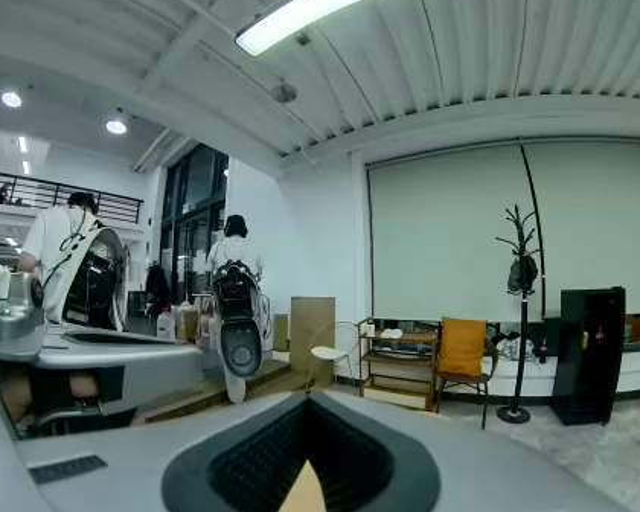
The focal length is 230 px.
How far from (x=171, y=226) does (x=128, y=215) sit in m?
1.902

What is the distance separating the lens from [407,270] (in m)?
2.320

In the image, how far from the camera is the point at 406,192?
2.418 meters

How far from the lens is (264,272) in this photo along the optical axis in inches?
119.34

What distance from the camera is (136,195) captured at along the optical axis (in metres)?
5.702

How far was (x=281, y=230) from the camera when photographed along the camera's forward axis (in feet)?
9.733

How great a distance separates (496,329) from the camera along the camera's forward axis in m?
2.109

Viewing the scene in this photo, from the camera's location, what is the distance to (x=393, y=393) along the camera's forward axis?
1.803 metres

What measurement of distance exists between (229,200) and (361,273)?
8.249 feet

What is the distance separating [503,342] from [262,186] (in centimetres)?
344.0

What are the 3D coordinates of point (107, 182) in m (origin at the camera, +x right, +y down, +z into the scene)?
(-5.953, -2.240, 5.003)

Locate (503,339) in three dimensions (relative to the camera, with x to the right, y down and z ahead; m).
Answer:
(1.767, 0.754, 1.800)

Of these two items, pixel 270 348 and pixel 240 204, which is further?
pixel 240 204

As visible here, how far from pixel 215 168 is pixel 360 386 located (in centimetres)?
455.2

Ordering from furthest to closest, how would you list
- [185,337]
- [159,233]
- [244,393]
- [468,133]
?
[159,233] → [185,337] → [468,133] → [244,393]

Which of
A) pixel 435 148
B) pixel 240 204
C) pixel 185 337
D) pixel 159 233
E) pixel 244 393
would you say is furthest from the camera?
pixel 159 233

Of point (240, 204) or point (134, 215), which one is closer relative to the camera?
point (240, 204)

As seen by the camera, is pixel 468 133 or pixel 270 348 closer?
pixel 468 133

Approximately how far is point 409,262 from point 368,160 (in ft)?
4.163

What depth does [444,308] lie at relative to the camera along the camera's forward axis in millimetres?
2090

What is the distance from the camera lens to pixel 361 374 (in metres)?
2.150

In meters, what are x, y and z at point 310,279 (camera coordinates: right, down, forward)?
(-0.114, 0.277, 2.678)

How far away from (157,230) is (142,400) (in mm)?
6724
